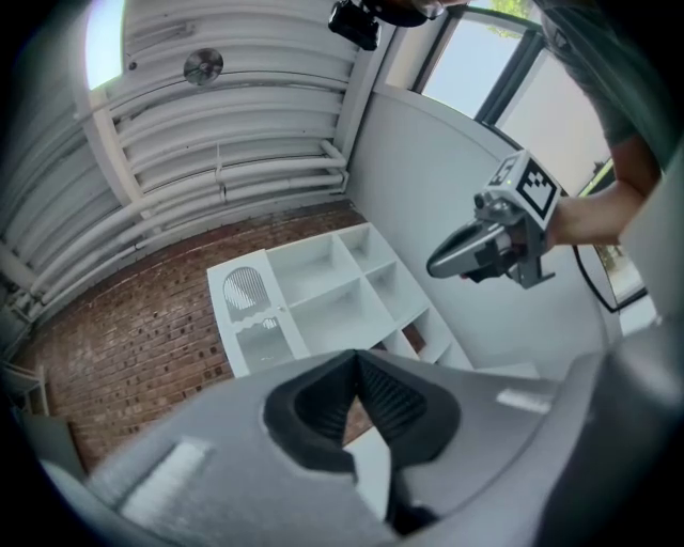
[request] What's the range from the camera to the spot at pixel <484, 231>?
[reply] 16.5 cm.
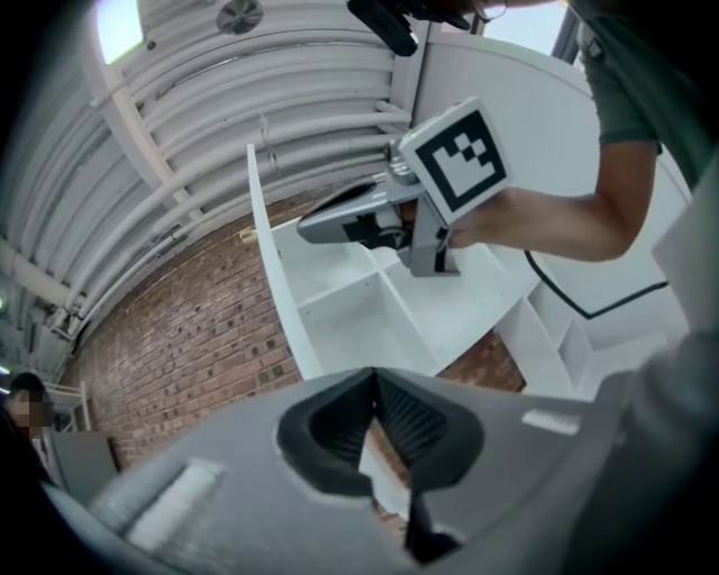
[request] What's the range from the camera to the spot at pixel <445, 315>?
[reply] 69.0 cm.
